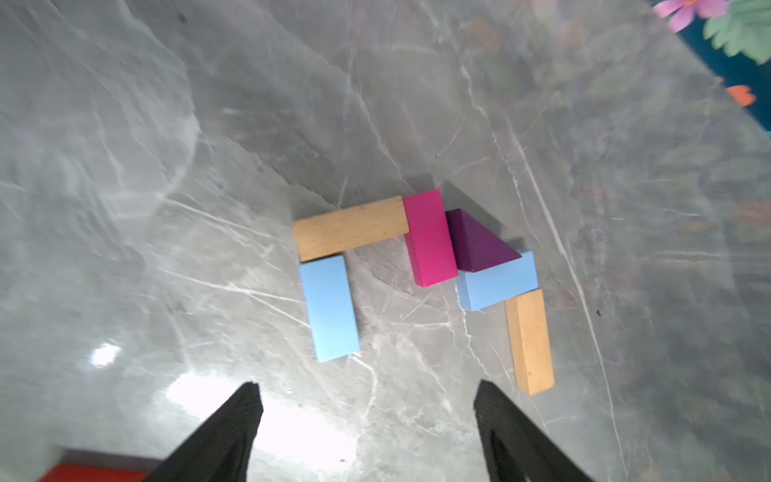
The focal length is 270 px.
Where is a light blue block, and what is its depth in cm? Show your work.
Pixel: (322, 273)
Opposite edges: (320, 259), (339, 356)
Span in the image = sqrt((339 - 320)^2 + (356 - 259)^2) = 99 px
Actual span: about 6.0 cm
Distance from the camera = focal length * actual span / span in the image = 270 * 6.0 / 99 = 16.4 cm
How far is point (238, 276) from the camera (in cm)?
17.5
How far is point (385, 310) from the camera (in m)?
0.20
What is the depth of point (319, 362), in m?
0.17
